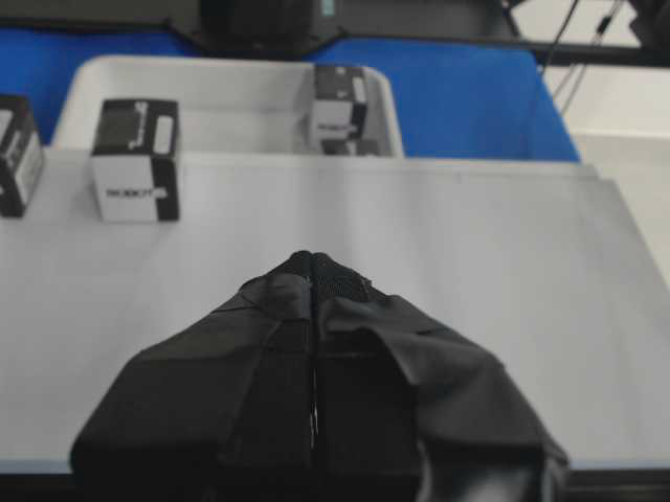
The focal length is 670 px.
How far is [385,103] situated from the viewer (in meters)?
0.602

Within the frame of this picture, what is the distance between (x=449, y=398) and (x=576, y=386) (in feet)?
1.109

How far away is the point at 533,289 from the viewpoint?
0.429 m

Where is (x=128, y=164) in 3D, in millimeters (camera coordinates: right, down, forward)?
(-114, -49, 392)

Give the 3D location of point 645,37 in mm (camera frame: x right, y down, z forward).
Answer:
(387, -252, 794)

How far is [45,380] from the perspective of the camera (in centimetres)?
35.7

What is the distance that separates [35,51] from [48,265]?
13.90 inches

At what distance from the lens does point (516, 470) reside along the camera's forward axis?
0.236ft

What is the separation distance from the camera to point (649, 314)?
423 mm

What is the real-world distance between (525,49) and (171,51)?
1.292 feet

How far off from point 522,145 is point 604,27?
40.0 cm

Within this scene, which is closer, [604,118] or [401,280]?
[401,280]

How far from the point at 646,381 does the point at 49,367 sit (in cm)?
34.1

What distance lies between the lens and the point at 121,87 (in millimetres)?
621

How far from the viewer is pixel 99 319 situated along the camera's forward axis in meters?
0.385

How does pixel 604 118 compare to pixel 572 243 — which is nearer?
pixel 572 243

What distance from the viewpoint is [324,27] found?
72.6cm

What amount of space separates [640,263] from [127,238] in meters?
0.343

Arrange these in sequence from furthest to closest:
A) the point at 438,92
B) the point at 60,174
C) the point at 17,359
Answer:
the point at 438,92
the point at 60,174
the point at 17,359

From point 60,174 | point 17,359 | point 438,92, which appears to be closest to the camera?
point 17,359

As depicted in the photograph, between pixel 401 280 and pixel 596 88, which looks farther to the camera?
pixel 596 88

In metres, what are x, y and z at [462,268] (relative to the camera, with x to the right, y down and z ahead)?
(0.091, 0.014, 0.436)

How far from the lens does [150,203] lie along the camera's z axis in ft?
1.377
